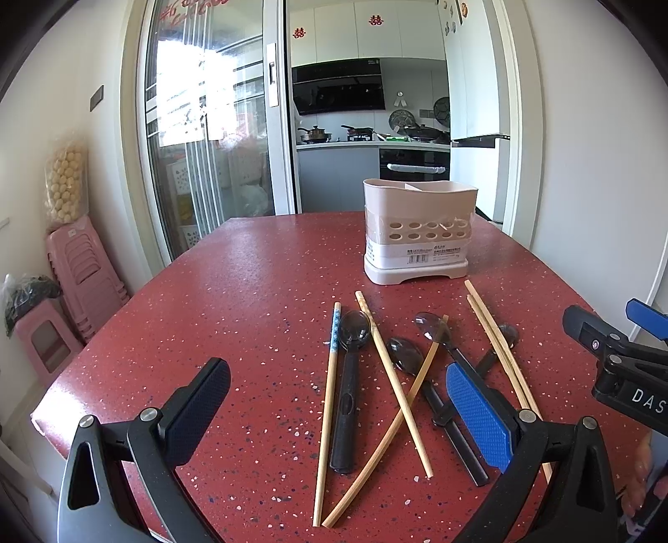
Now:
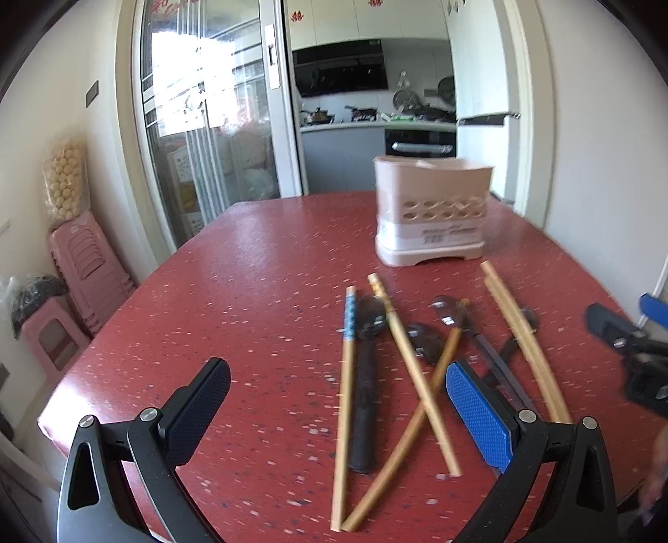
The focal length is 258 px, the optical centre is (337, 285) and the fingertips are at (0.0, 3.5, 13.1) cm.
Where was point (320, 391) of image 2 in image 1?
[305, 397]
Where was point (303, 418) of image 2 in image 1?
[288, 422]
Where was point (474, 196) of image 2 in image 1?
[458, 218]
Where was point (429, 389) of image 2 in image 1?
[407, 398]
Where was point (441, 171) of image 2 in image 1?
[427, 193]
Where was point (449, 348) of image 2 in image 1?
[428, 361]
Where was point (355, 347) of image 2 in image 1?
[339, 358]
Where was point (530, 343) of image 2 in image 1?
[508, 357]
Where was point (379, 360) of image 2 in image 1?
[361, 371]
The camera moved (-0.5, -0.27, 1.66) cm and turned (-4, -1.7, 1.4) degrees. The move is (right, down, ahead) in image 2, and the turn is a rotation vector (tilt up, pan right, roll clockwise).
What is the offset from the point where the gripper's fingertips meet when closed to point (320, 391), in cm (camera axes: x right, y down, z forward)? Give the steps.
Same point in image 1: (305, 397)
Lens distortion: too large to triangulate
Estimated depth: about 18.5 cm
Right of the camera: about -1.3 cm
Down from the camera: about 8.0 cm
From the fingertips = (right, down, depth) - fingertips = (-1.3, 8.0, 18.5) - (0.0, 3.5, 13.1) = (-1.3, 4.5, 5.4) cm
If I closed now, would that point be between the fingertips? no
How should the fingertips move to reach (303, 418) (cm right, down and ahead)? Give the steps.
Same point in image 1: (288, 422)
Lens distortion: too large to triangulate
Estimated depth: about 16.6 cm
Right of the camera: about -2.4 cm
Down from the camera: about 9.5 cm
From the fingertips = (right, down, depth) - fingertips = (-2.4, 9.5, 16.6) - (0.0, 3.5, 13.1) = (-2.4, 6.0, 3.5) cm
If I closed now, would that point be between the fingertips? no
